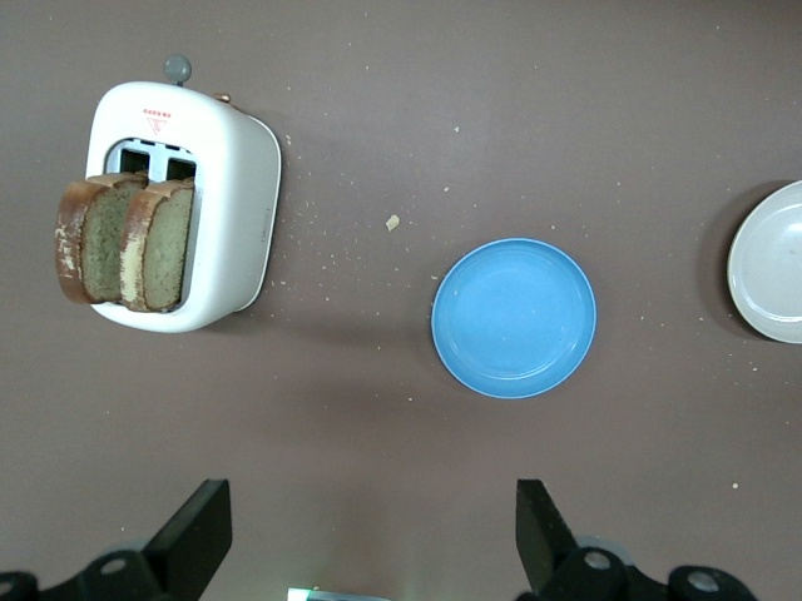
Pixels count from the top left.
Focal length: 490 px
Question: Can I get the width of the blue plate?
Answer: 19.8 cm

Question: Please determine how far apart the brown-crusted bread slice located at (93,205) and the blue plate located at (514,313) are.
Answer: 45.1 cm

